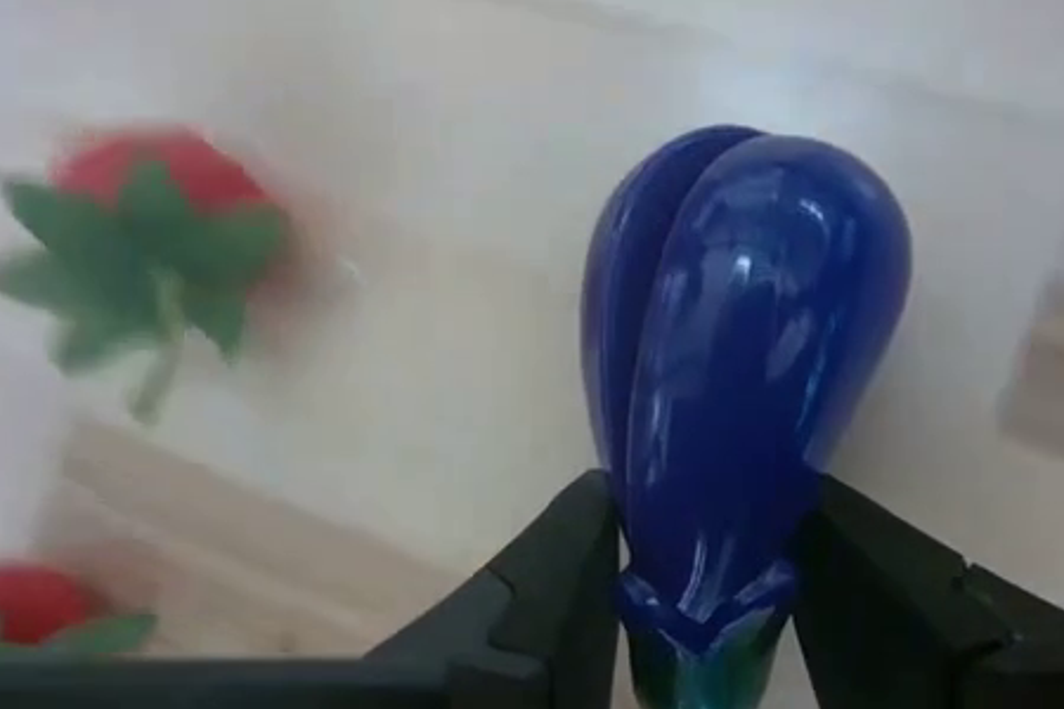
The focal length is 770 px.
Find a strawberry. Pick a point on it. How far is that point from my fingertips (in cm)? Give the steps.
Where the fingertips would meet: at (702, 494), depth ≈ 10.9 cm
Strawberry: at (154, 220), depth ≈ 11.0 cm
Forward = object depth - fingertip depth = 11.0 - 10.9 = 0.1 cm
Right of the fingertips ≈ -7.8 cm
Down from the fingertips ≈ -3.9 cm
Distance = sqrt(forward^2 + right^2 + down^2) = sqrt(0.1^2 + (-7.8)^2 + (-3.9)^2) = 8.7 cm
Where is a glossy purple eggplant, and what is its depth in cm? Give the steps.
Position in the image: (779, 284)
Edge pixels: (635, 680), (830, 147)
Apparent span = sqrt((830 - 635)^2 + (680 - 147)^2) = 568 px
Physical span ≈ 6.5 cm
Distance = focal length * physical span / apparent span = 770 * 6.5 / 568 = 8.8 cm
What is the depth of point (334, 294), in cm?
13.2
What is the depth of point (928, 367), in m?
0.111
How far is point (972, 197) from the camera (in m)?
0.110
